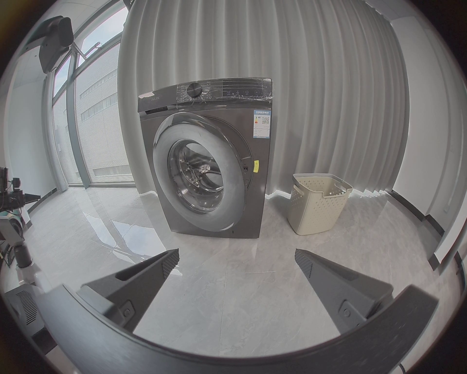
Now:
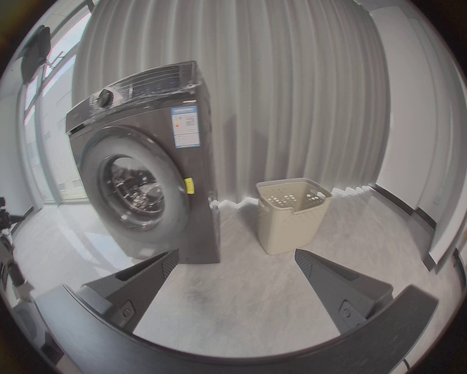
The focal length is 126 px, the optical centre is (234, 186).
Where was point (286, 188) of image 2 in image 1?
[314, 181]
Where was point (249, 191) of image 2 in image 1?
[279, 184]
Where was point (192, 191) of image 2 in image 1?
[256, 171]
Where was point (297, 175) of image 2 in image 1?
[324, 172]
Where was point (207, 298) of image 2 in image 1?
[249, 265]
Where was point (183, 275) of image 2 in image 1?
[226, 247]
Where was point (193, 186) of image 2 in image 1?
[258, 167]
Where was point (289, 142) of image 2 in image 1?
[318, 143]
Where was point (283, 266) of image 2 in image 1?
[310, 245]
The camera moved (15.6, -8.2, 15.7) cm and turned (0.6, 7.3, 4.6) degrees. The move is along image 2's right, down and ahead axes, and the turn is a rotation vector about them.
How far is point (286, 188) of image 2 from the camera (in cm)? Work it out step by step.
In image 1: (314, 181)
Lens distortion: too large to triangulate
Depth ≈ 73.2 cm
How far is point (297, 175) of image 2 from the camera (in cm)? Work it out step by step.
In image 1: (324, 172)
Lens distortion: too large to triangulate
Depth ≈ 102.1 cm
